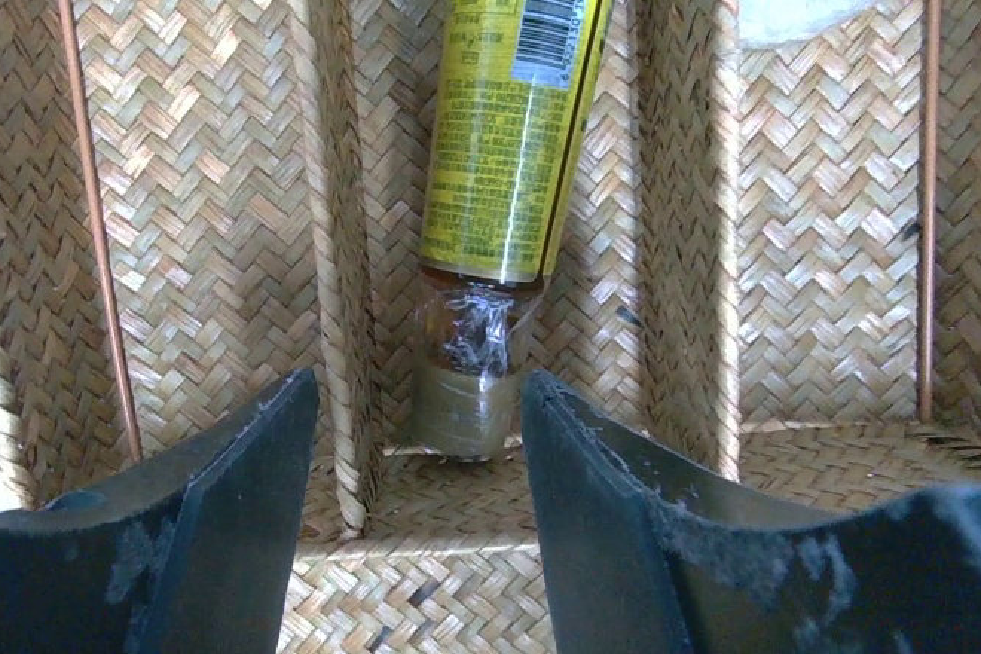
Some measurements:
Question: How far across, left or right, is the wicker tray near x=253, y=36 from the jaws?
Answer: left: 5.0 cm

Question: Distance from the jaw tips to the wicker tray along the approach axis?
Answer: around 10.5 cm

